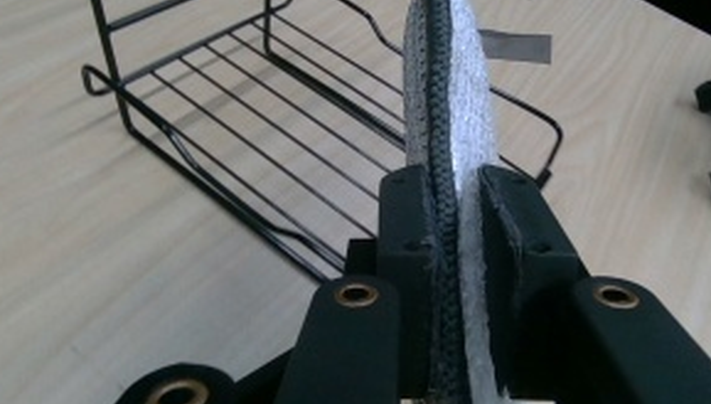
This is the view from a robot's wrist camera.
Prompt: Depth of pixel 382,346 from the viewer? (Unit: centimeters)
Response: 6.3 centimeters.

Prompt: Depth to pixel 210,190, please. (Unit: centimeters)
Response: 28.1 centimeters.

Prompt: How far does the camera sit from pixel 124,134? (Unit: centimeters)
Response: 29.7 centimeters.

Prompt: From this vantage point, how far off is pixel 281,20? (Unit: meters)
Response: 0.378 meters.

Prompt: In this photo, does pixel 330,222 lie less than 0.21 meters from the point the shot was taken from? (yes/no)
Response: No.

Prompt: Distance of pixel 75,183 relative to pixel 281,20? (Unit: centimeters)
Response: 17.9 centimeters.

